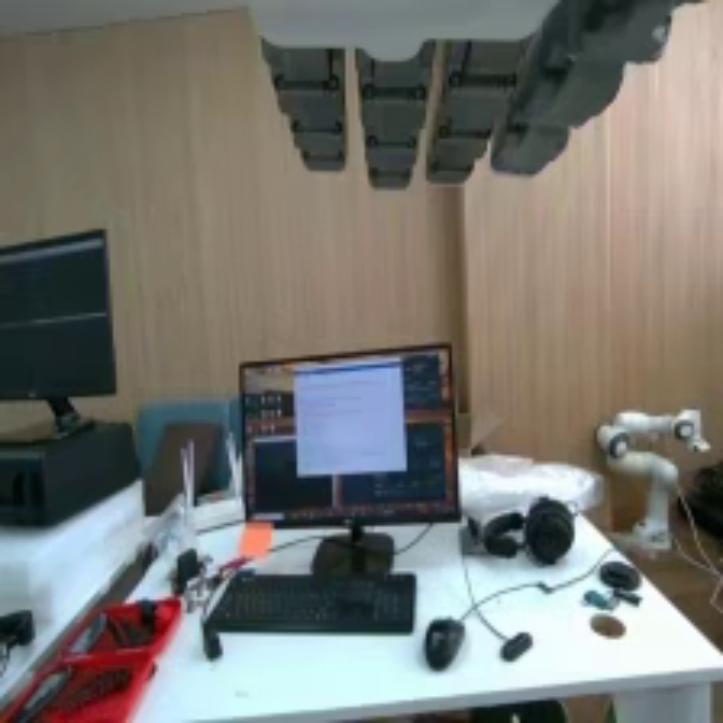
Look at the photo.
i need the depth for point (314, 398)
A rough figure will do. Write numbers in words.

One hundred eight centimetres.

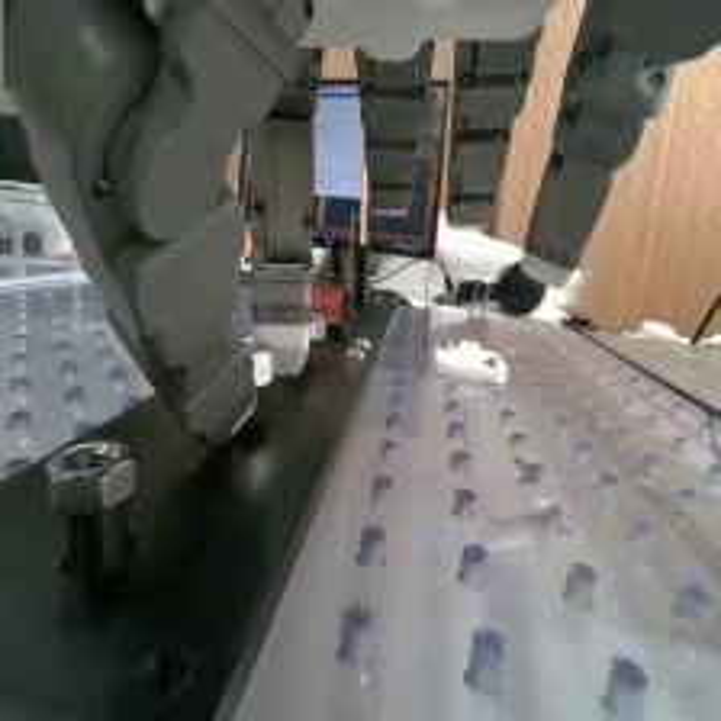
i need the depth for point (204, 326)
A rough figure will do. Write numbers in words.

Nine centimetres.

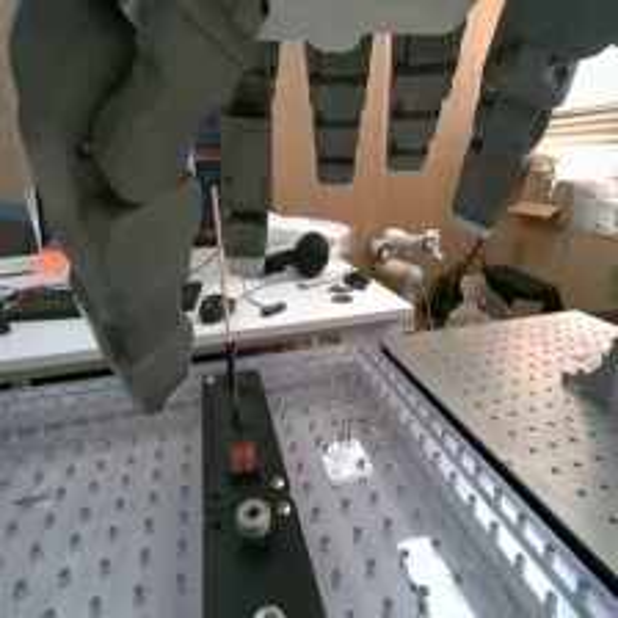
i need the depth for point (398, 208)
A rough figure will do. Write numbers in words.

Two hundred seventy-two centimetres.

